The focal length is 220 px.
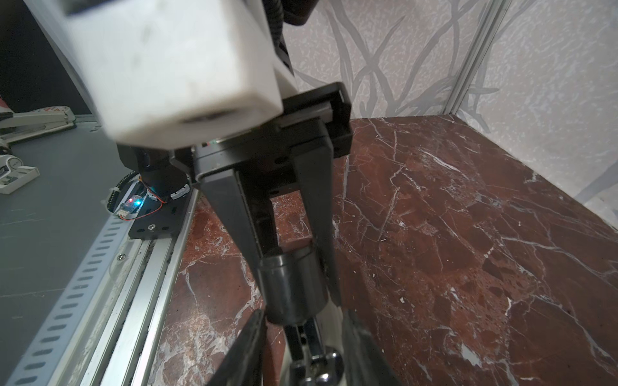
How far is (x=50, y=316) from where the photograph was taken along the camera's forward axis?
0.252 m

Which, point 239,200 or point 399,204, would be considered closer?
point 239,200

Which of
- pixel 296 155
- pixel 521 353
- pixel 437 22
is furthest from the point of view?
pixel 437 22

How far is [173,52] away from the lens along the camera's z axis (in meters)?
0.037

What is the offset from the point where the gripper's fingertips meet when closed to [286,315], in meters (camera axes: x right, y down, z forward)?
(-0.005, -0.005, -0.008)

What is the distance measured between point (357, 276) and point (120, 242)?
34.8 centimetres

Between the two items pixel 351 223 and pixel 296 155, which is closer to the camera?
pixel 296 155

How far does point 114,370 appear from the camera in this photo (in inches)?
8.72

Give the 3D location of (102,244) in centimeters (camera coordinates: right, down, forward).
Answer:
(-29.3, 7.0, 32.1)

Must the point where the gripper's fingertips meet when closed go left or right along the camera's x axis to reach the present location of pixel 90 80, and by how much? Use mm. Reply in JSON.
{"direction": "left", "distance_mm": 36}

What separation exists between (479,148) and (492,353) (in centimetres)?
46.2

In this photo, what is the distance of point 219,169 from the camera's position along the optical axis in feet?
0.357

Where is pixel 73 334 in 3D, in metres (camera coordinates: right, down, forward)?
(-0.252, 0.145, 0.240)

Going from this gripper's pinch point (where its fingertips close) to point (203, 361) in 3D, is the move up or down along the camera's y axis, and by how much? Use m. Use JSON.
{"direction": "down", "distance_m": 0.113}

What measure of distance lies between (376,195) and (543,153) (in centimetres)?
42.3

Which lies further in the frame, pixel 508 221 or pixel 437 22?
pixel 437 22

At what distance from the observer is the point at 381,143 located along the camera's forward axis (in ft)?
1.779

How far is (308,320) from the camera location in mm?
88

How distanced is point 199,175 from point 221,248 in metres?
0.240

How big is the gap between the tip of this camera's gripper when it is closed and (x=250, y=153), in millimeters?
75

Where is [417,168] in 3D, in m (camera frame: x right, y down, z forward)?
(0.253, -0.054, 0.474)

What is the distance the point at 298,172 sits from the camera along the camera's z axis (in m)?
0.106

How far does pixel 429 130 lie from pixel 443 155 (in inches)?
4.75

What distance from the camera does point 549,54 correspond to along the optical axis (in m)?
0.468

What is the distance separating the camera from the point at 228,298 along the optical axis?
27.3cm

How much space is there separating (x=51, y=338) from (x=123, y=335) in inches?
2.93

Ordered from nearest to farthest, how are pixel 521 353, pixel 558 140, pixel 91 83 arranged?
pixel 91 83 < pixel 521 353 < pixel 558 140
